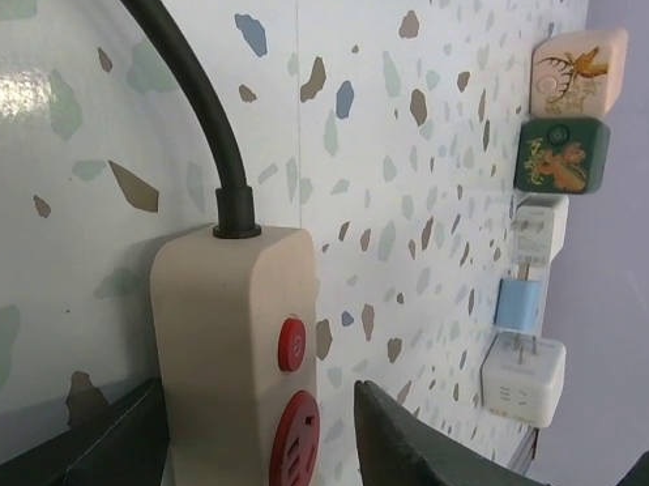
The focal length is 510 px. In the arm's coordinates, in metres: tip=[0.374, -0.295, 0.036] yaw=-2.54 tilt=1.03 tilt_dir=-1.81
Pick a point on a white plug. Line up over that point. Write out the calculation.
White plug: at (522, 372)
Where the gripper would land: (260, 390)
Gap right in the image ≈ 0.326 m
Gap up in the image ≈ -0.090 m, ignoring height (the point only appears above the landing spot because of the viewpoint)
Image right, in the arm's axes = (cos(yaw), sin(yaw)) = (cos(-2.54), sin(-2.54)) = (-0.824, -0.566)
Image up, in the arm's axes = (-sin(yaw), cos(yaw)) = (0.566, -0.824)
Move = gap right * image right + gap up * image up = 0.326 * (-0.824, -0.566) + (-0.090) * (0.566, -0.824) = (-0.320, -0.110) m
New position = tip + move = (0.374, -0.295) + (-0.320, -0.110) = (0.054, -0.405) m
Distance to move = sqrt((-0.320)^2 + (-0.110)^2) = 0.338 m
Already lined up (within 0.02 m)? 0.338 >= 0.02, so no
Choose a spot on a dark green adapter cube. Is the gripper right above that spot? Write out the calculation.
Dark green adapter cube: at (560, 150)
Where the gripper would land: (260, 390)
Gap right in the image ≈ 0.344 m
Gap up in the image ≈ 0.086 m
Image right, in the arm's axes = (cos(yaw), sin(yaw)) = (cos(-2.54), sin(-2.54)) = (-0.824, -0.566)
Image up, in the arm's axes = (-sin(yaw), cos(yaw)) = (0.566, -0.824)
Move = gap right * image right + gap up * image up = 0.344 * (-0.824, -0.566) + 0.086 * (0.566, -0.824) = (-0.235, -0.266) m
New position = tip + move = (0.374, -0.295) + (-0.235, -0.266) = (0.139, -0.561) m
Distance to move = sqrt((-0.235)^2 + (-0.266)^2) = 0.355 m
Lined up (within 0.02 m)? 0.355 >= 0.02, so no
